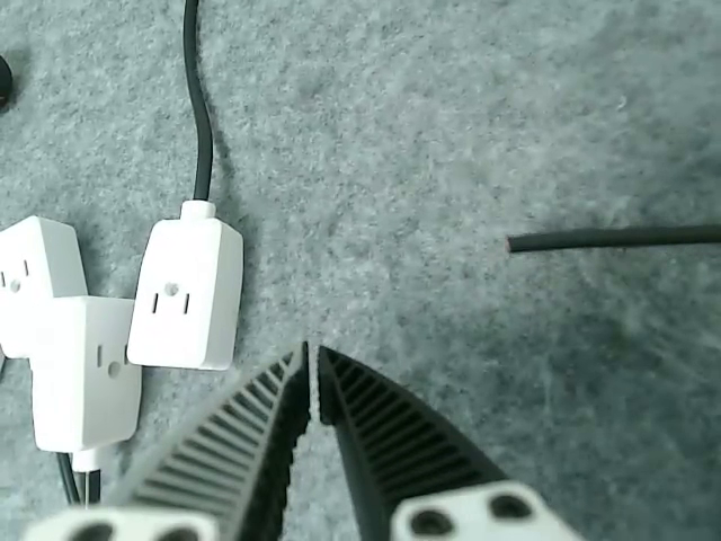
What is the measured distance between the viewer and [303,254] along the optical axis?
6.95 inches

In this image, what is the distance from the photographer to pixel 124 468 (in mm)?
183

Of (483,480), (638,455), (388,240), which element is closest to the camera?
(483,480)

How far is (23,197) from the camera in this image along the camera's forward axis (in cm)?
23.3

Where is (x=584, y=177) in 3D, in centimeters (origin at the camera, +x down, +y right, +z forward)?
(-2.7, 6.6, 15.0)

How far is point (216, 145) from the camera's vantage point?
0.656 feet

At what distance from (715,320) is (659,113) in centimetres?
6.1

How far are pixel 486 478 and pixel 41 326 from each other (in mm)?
154

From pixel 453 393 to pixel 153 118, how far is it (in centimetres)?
16.6

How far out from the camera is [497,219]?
15.6cm

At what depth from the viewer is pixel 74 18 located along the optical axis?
0.252 meters

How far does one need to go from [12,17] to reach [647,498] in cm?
35.5

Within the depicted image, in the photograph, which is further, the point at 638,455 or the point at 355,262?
the point at 355,262

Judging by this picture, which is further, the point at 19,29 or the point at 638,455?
the point at 19,29

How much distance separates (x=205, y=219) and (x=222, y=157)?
3.7 cm

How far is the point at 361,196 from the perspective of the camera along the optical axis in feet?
0.570

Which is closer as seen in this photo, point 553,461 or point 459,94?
point 553,461

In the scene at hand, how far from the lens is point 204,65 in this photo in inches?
8.38

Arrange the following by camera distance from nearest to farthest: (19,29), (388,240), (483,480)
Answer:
1. (483,480)
2. (388,240)
3. (19,29)

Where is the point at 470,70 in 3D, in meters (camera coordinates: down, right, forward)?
(-0.067, 0.037, 0.171)

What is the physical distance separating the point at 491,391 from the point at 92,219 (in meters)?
0.174

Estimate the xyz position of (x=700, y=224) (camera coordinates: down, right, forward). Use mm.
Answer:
(-12, 92, 137)

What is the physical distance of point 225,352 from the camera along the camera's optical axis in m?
0.168
